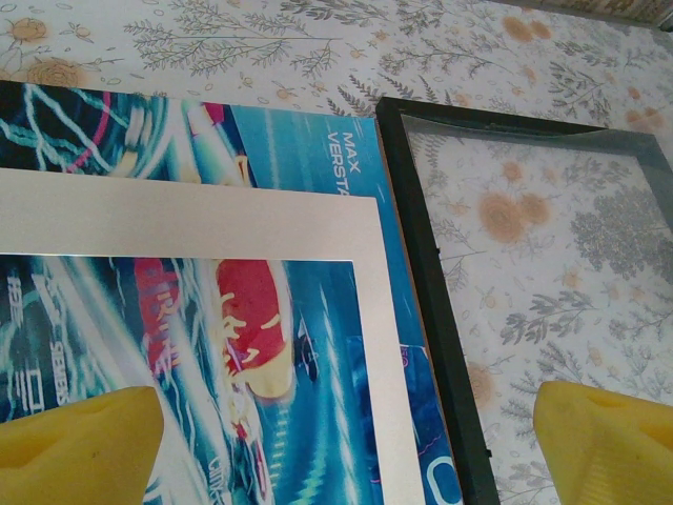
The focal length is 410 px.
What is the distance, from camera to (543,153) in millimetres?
391

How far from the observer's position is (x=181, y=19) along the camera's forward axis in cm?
30.5

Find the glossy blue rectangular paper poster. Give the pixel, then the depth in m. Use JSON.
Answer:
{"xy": [304, 142], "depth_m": 0.297}

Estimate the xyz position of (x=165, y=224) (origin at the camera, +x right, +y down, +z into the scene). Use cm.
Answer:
(-10.2, -1.7, 24.0)

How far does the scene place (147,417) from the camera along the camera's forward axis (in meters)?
0.089

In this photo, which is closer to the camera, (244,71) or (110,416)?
(110,416)

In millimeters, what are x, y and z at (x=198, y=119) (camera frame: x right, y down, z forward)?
(-95, -90, 274)

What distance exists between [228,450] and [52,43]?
27.4 centimetres

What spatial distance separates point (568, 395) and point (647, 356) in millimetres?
335

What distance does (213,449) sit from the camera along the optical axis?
204mm

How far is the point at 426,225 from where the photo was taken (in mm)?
297

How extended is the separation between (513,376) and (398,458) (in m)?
0.107

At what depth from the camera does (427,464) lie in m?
0.237

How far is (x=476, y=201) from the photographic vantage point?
13.25 inches

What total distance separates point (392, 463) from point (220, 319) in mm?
127

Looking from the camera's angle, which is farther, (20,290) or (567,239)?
(567,239)

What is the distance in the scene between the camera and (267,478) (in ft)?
0.681

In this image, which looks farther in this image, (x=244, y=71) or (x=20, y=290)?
(x=244, y=71)
